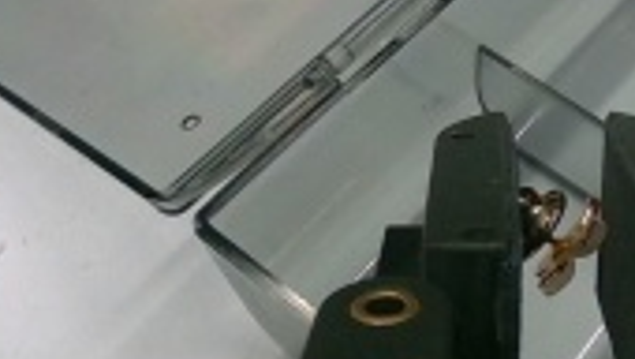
Does the spot at <57, 200> sit beyond the 4.6 inches mark from the camera? (Y/N) Answer: Y.
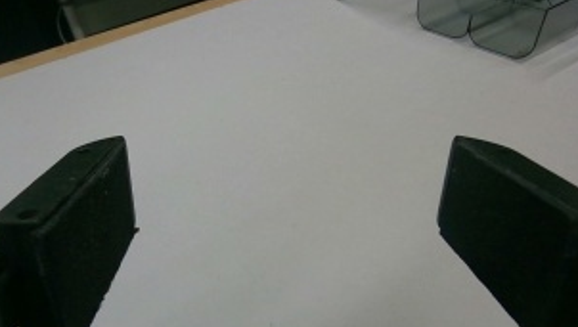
Does the spot at <301, 249> sit beyond the 4.1 inches mark from the camera? (Y/N) Answer: Y.
